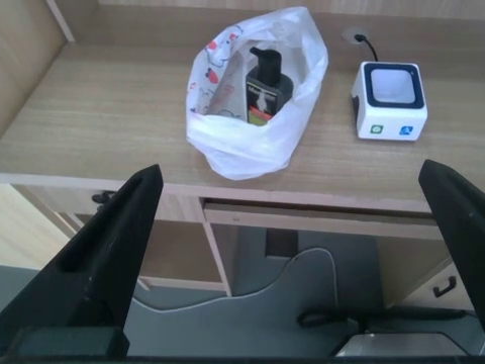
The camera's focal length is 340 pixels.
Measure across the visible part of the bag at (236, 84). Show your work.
True size ≈ 19.2 cm
Endpoints: (191, 71), (314, 107)
Apparent size = sqrt((314 - 191)^2 + (107 - 71)^2) = 128 px
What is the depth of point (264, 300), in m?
1.09
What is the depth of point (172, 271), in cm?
102.5
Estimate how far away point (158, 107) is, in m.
0.57
